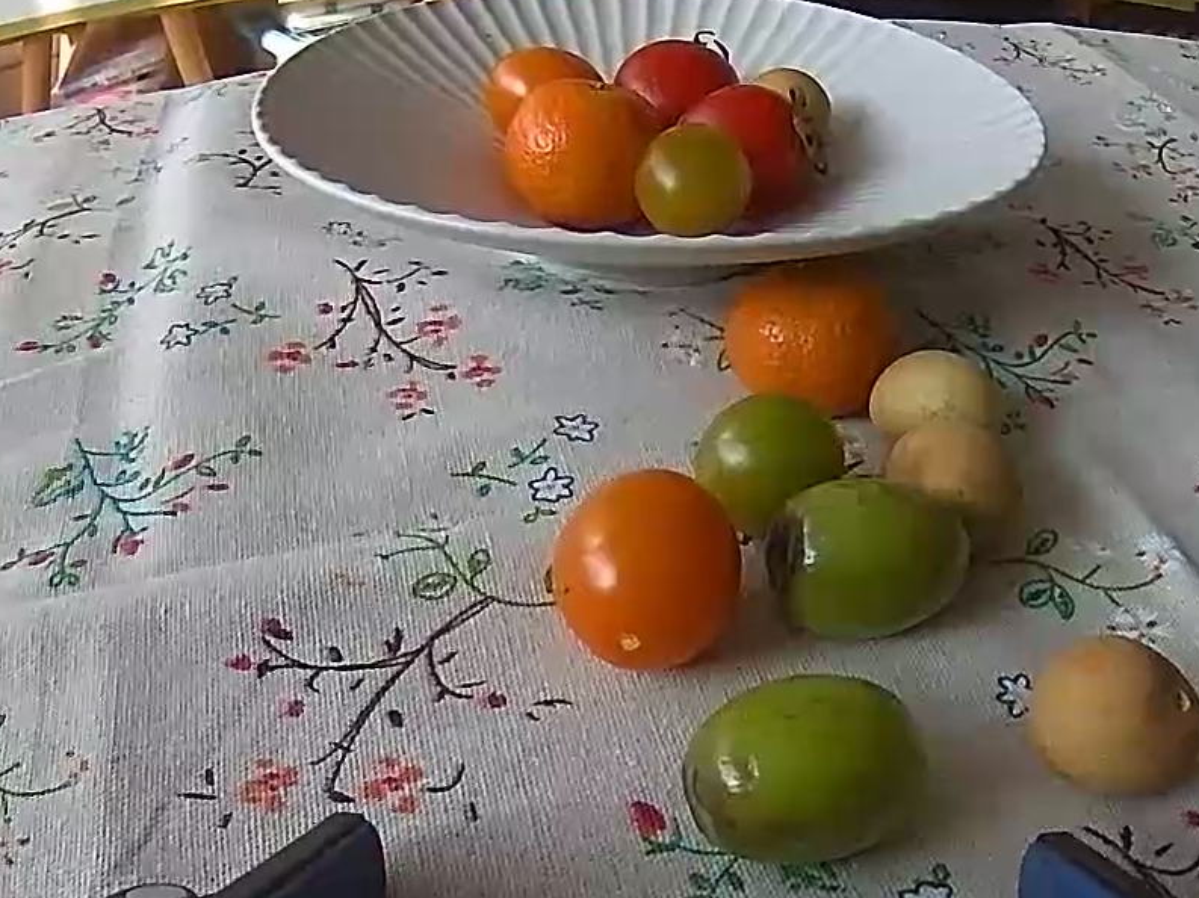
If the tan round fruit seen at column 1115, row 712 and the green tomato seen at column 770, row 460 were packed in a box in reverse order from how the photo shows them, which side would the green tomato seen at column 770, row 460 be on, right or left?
Right.

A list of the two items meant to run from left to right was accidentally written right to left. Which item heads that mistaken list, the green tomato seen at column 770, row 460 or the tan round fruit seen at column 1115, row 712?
The tan round fruit.

